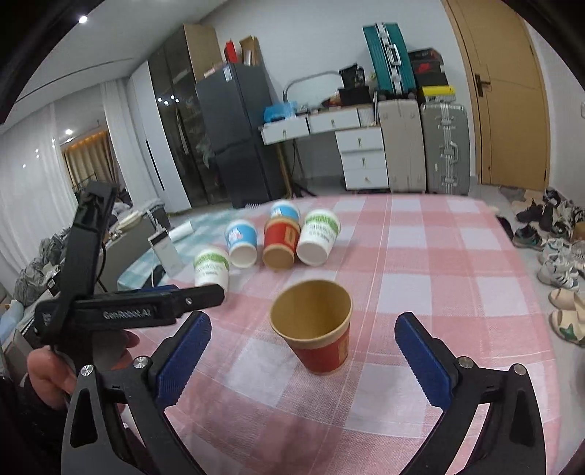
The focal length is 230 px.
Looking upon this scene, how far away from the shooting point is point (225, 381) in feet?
0.74

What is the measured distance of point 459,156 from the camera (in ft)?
4.05

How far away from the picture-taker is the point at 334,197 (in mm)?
652

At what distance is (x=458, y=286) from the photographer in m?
0.26

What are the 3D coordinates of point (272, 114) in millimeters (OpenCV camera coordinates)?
(-269, -1264, 1785)

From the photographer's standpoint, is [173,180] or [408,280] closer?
[408,280]

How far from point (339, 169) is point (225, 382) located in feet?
7.54

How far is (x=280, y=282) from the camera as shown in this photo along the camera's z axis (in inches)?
14.65

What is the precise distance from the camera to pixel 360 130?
1.48m

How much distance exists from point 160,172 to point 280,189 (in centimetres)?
181.8

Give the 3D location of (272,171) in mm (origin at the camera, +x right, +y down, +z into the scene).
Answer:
(-281, -778, 2084)

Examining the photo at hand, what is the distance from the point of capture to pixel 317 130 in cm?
158.7

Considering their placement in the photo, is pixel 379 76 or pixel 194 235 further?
pixel 379 76

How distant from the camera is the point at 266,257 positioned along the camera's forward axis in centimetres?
38.2

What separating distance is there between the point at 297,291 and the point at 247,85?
7.136 ft

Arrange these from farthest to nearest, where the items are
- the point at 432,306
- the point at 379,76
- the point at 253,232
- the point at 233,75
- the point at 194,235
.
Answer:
the point at 233,75 → the point at 379,76 → the point at 194,235 → the point at 253,232 → the point at 432,306

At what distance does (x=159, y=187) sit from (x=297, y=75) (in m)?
2.39

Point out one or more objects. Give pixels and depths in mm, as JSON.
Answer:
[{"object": "pink-checked bench", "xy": [421, 289], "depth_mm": 279}]
